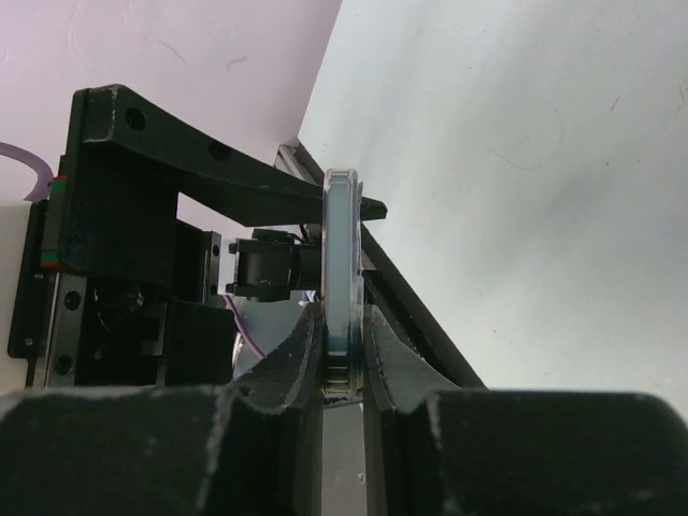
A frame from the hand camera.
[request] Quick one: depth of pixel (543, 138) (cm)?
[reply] 33 centimetres
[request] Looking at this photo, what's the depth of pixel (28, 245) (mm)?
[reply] 135 millimetres
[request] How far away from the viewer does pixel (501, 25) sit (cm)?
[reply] 37 centimetres
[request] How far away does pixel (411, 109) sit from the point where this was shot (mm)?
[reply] 475 millimetres
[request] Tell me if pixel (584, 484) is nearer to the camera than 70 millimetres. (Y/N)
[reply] Y
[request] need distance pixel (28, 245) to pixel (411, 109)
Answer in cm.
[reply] 42 centimetres
